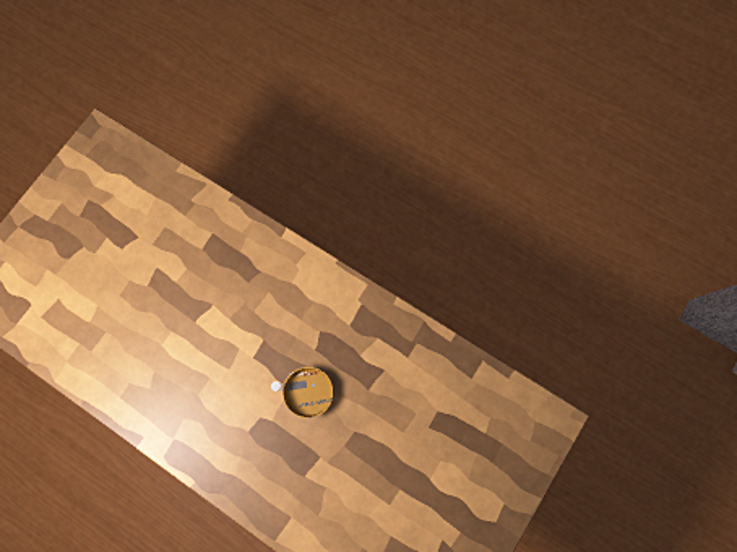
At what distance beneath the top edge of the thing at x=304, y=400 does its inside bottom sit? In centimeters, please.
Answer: 2.1 centimeters.
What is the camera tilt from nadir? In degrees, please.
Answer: 15 degrees.
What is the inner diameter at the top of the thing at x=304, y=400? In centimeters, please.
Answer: 9.1 centimeters.
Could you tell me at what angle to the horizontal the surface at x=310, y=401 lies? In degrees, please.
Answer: 0 degrees.
